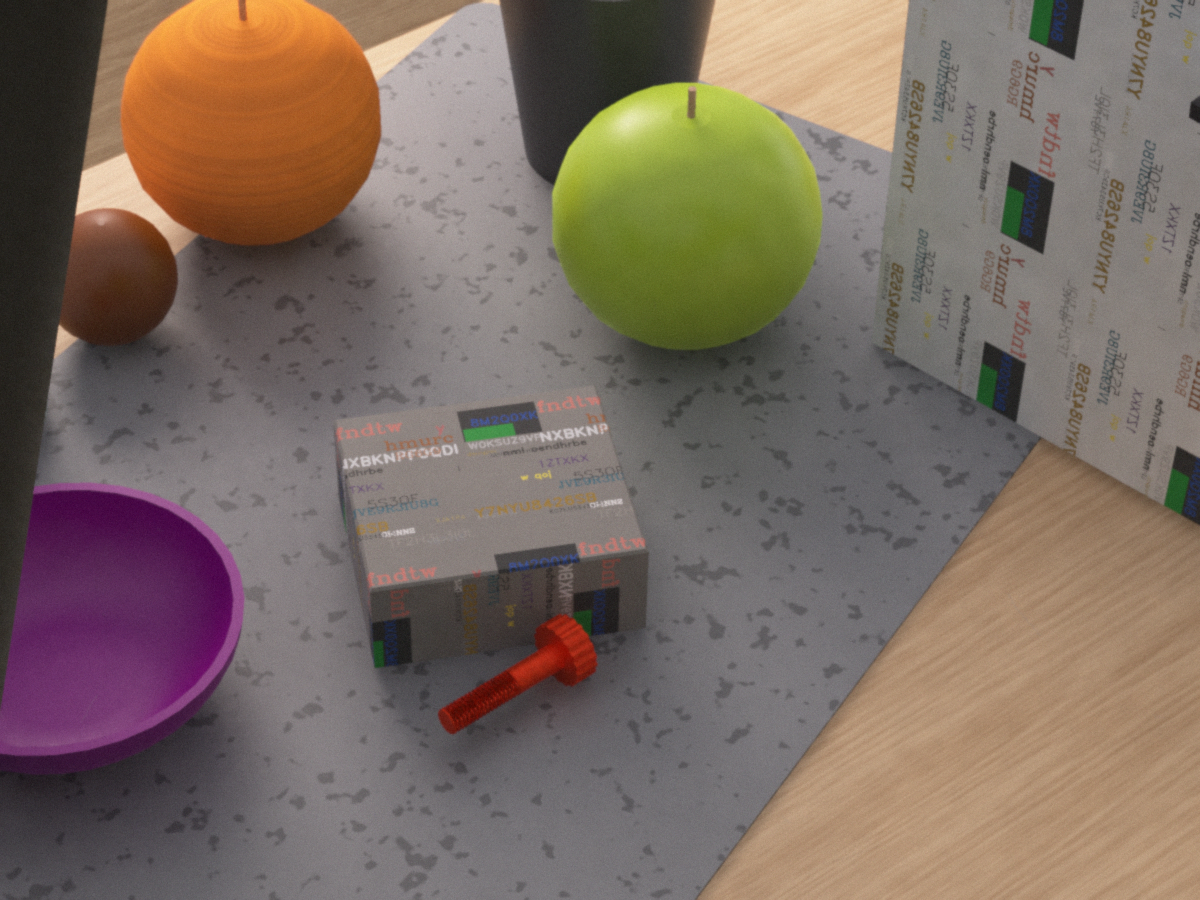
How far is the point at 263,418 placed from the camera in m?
0.859

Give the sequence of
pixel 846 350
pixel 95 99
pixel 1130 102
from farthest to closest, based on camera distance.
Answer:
pixel 95 99, pixel 846 350, pixel 1130 102

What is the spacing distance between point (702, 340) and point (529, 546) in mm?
113

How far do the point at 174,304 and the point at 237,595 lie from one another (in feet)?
0.532

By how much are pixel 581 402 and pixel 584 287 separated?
0.052 m

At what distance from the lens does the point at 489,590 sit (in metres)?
0.773

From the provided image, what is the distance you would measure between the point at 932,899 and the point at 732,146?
0.781 feet

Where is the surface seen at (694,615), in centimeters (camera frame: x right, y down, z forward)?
(2.7, 4.7, 80.2)

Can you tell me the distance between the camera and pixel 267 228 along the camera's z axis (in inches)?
34.96

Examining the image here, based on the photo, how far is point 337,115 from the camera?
0.878 m

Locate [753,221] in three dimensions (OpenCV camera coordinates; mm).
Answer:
(46, -68, 835)

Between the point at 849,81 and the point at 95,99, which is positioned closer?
the point at 849,81

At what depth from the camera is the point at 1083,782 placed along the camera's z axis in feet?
2.499

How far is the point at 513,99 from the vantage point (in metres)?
0.979

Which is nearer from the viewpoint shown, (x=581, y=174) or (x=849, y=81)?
(x=581, y=174)

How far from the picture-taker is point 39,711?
76.7 cm

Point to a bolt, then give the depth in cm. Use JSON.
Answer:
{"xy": [552, 658], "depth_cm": 77.2}

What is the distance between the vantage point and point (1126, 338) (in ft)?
2.659

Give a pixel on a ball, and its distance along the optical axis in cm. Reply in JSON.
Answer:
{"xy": [117, 278], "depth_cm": 85.3}
